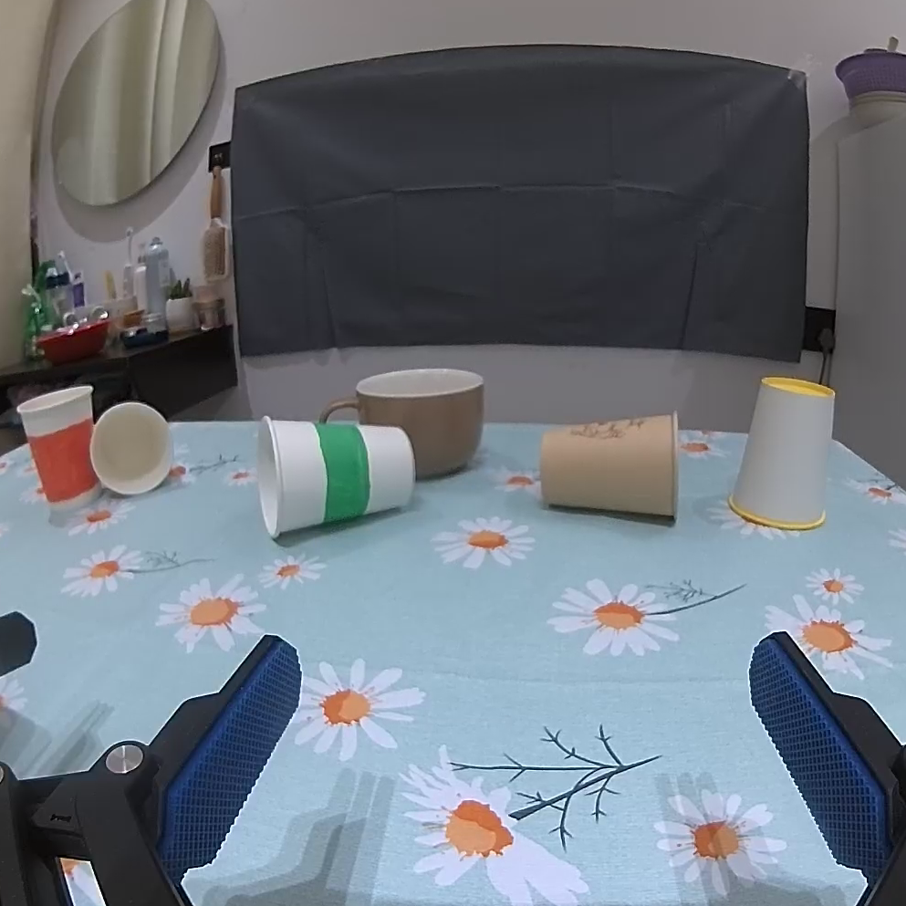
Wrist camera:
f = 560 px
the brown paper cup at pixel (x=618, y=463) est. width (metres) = 0.06
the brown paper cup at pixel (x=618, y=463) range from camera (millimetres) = 340
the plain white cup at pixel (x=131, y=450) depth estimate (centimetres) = 38
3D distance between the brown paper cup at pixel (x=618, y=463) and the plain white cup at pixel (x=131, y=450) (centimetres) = 38
